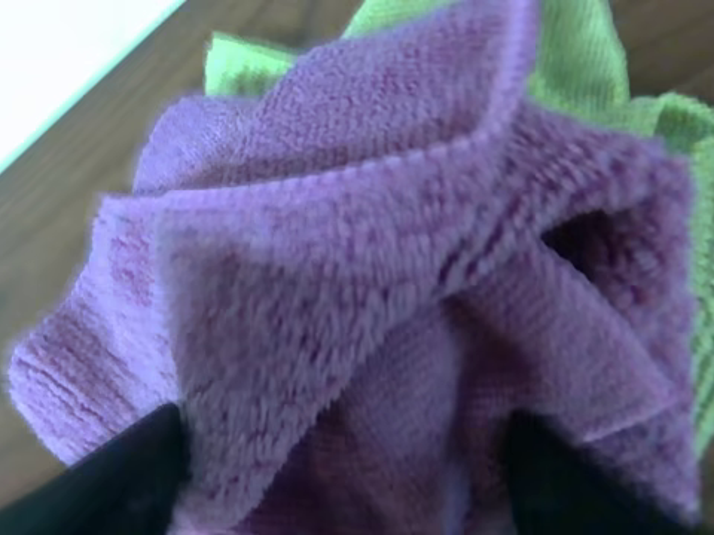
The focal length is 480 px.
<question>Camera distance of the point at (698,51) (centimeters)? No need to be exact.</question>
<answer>Approximately 13 centimeters.</answer>
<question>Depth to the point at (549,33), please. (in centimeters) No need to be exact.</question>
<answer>I'd estimate 13 centimeters.</answer>
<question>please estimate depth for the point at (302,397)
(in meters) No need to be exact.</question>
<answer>Somewhere near 0.08 meters.</answer>
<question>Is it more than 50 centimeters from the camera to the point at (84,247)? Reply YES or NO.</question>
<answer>NO</answer>
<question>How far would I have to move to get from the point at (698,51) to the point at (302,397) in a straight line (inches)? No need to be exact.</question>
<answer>About 5 inches apart.</answer>
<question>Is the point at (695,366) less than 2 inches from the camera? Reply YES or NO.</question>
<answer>NO</answer>
